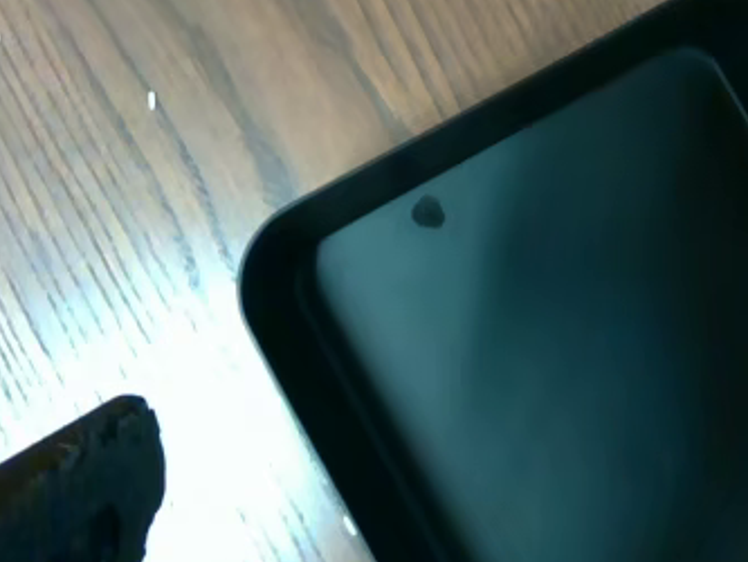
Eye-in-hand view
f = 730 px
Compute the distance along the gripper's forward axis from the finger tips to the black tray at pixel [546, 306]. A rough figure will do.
Approximately 14 centimeters
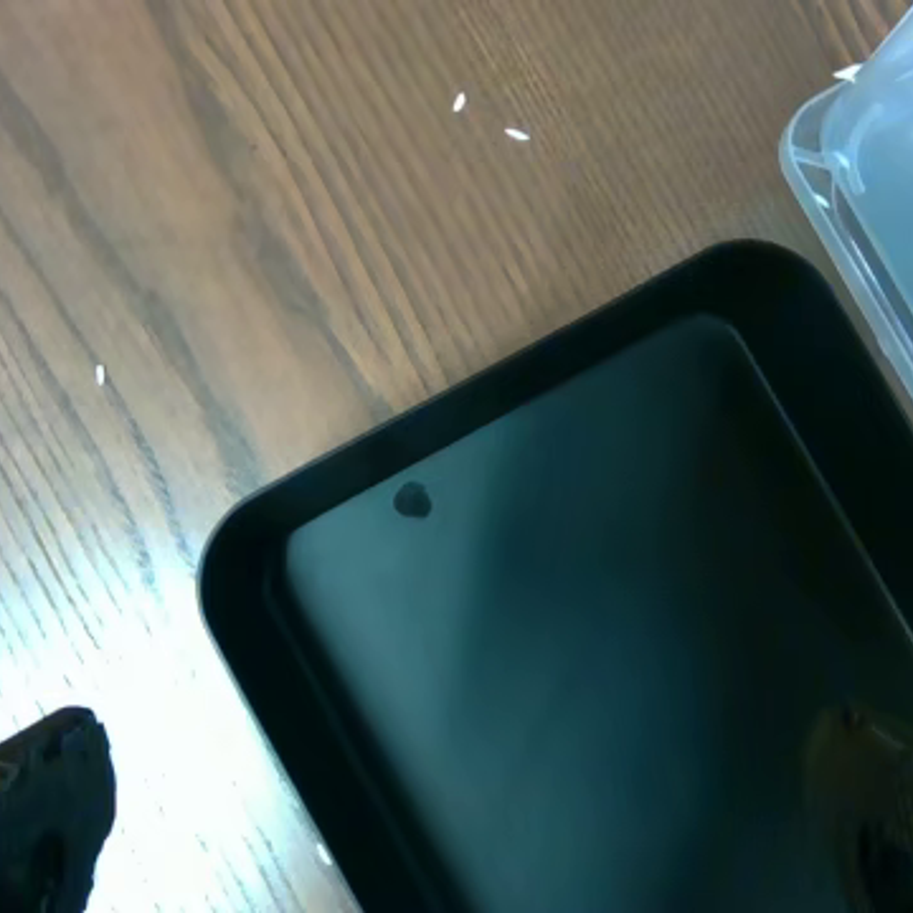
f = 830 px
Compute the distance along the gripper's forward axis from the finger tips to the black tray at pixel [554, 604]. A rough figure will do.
Approximately 14 centimeters
